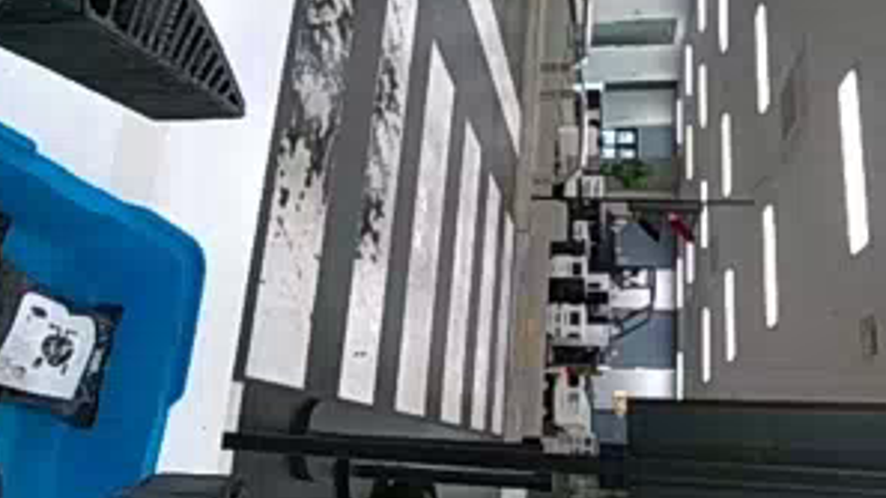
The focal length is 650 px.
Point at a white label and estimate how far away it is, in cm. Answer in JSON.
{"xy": [49, 347], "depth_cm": 38.9}
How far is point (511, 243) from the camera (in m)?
6.987
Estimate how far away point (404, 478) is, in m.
3.020
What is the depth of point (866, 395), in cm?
411.6
